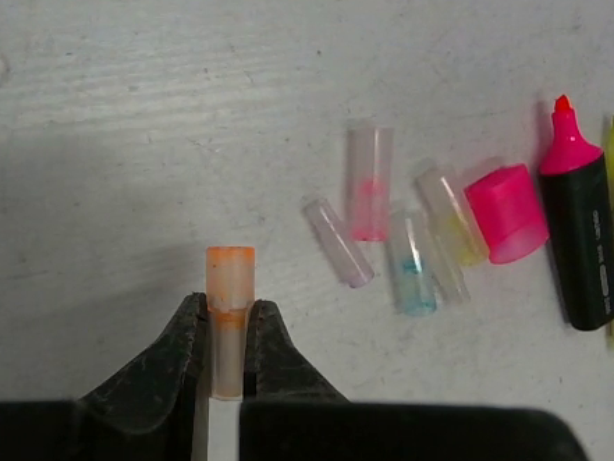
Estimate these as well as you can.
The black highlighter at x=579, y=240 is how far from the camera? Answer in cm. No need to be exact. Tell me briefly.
Depth: 23 centimeters.
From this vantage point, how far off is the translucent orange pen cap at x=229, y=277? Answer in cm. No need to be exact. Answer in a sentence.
I'd estimate 13 centimeters.
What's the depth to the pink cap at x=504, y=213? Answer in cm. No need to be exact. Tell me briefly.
Looks like 21 centimeters.
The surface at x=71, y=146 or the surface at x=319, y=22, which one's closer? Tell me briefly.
Looks like the surface at x=71, y=146.
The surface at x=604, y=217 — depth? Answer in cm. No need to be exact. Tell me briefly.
Somewhere near 23 centimeters.
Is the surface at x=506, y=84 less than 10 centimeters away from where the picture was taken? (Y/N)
N.
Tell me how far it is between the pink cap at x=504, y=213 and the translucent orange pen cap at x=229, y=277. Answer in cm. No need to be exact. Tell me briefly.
Around 12 centimeters.
